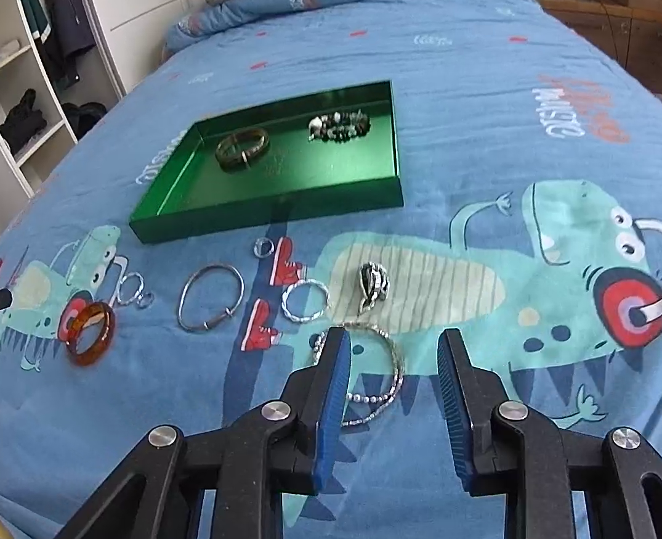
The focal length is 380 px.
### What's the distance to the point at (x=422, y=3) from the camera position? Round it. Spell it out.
Thirty-eight inches

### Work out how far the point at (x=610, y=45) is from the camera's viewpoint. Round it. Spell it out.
Forty-three inches

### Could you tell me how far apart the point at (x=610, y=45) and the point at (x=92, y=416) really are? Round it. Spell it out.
Seventy-seven inches

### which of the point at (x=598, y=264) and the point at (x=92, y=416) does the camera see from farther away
The point at (x=92, y=416)

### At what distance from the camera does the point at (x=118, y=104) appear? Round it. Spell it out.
Forty-one inches

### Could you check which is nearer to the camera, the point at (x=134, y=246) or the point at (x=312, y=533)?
The point at (x=312, y=533)

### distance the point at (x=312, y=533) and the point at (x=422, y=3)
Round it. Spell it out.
Fifty-one inches

